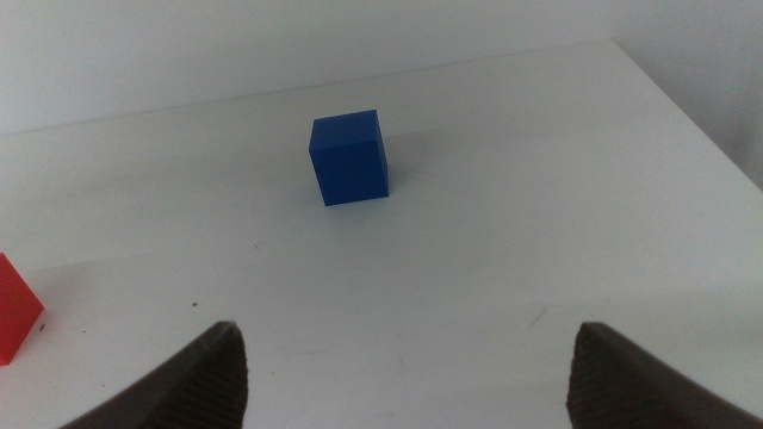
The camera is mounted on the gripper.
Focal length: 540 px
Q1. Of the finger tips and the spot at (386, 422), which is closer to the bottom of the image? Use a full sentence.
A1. The spot at (386, 422) is nearer the bottom of the image than the finger tips.

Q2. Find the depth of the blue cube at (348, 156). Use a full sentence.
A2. In this image, the depth of the blue cube at (348, 156) is roughly 39.8 cm.

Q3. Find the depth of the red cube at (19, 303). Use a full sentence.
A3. In this image, the depth of the red cube at (19, 303) is roughly 35.5 cm.

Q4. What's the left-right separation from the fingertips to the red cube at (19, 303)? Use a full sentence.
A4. Measured left/right from the fingertips, the red cube at (19, 303) sits 24.5 cm to the left.

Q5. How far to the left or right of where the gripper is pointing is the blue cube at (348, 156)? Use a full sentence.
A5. Taken left-right from the claw, the blue cube at (348, 156) is located 3.2 cm to the left.

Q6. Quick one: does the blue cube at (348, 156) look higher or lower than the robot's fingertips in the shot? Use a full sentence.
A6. In the shot, the blue cube at (348, 156) appears higher than the robot's fingertips.

